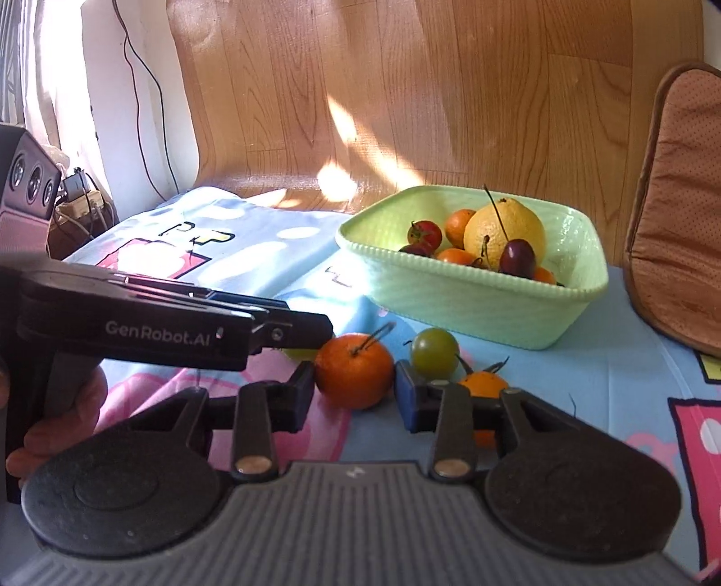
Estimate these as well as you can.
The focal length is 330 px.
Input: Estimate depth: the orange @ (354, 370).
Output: 13.3 cm
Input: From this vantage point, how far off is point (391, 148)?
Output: 38.4 cm
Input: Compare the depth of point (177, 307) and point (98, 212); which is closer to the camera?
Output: point (177, 307)
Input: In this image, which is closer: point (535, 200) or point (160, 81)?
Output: point (535, 200)
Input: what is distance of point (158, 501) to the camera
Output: 4.2 cm
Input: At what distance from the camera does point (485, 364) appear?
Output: 17.7 cm
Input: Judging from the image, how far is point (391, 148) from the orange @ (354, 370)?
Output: 32.8 cm
